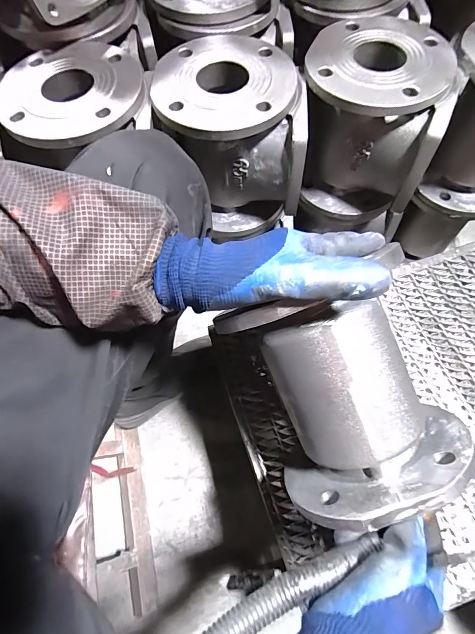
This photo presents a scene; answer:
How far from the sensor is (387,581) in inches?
9.36

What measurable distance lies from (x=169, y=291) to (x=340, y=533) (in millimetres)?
234

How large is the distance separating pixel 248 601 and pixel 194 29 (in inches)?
24.78

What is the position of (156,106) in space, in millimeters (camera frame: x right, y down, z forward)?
(-98, -254, 429)

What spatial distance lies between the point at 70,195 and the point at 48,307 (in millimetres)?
91

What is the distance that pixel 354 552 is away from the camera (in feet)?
0.885

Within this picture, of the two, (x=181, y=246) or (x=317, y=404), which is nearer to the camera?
(x=181, y=246)

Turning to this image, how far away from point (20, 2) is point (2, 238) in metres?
0.434

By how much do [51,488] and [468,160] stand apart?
66.8 centimetres

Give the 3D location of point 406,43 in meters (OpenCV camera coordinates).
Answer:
(0.206, -0.332, 0.427)

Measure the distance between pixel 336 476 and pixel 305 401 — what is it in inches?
3.49

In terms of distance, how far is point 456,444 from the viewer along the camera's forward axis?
30.5 centimetres

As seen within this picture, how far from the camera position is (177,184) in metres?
0.325

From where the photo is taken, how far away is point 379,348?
29.1 centimetres

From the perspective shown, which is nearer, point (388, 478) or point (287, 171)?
point (388, 478)

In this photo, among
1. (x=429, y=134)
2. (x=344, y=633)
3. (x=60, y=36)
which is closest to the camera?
(x=344, y=633)

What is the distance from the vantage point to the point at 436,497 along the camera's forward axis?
0.268 metres

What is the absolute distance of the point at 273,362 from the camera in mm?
318

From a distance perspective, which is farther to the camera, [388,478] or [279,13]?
[279,13]

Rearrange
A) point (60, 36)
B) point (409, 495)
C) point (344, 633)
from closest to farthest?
point (344, 633)
point (409, 495)
point (60, 36)

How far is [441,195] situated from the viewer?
562 mm

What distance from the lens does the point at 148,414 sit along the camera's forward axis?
0.605 meters

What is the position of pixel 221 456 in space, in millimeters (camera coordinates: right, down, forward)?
(-28, 244, 621)
